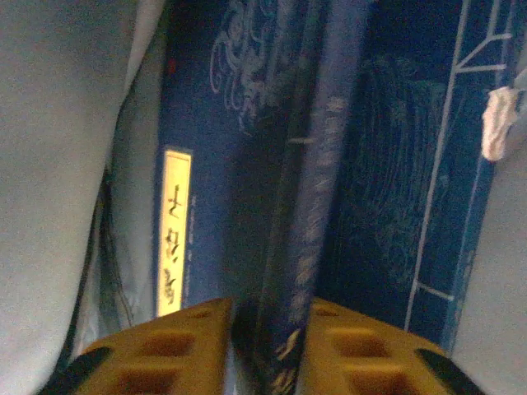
To have a horizontal scan of the image reach the yellow label at x=174, y=231 only after the navy books at x=288, y=248, should it begin at the left or right edge?

Right.

To move the view from the yellow label at x=174, y=231 over to the navy books at x=288, y=248, should the frame pan left or right?

Right.

If the yellow label at x=174, y=231 were moved to exactly where the navy books at x=288, y=248 is, would it look smaller in the photo?

No.

